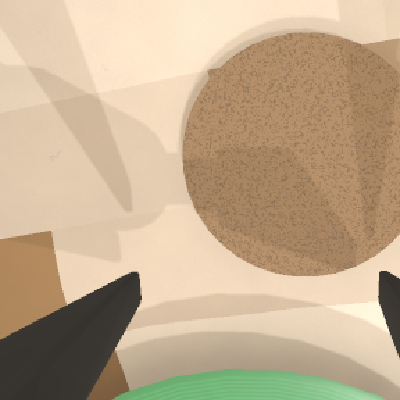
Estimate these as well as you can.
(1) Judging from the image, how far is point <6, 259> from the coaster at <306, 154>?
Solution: About 0.138 m
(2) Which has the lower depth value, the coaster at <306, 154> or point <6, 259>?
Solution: The coaster at <306, 154>
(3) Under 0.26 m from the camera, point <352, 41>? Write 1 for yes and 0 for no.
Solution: 1
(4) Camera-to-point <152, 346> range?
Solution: About 0.202 m
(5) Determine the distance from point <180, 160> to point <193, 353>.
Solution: About 0.087 m
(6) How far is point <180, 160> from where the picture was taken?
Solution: About 0.179 m
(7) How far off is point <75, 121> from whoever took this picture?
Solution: About 0.185 m
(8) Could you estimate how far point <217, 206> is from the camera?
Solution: About 0.176 m
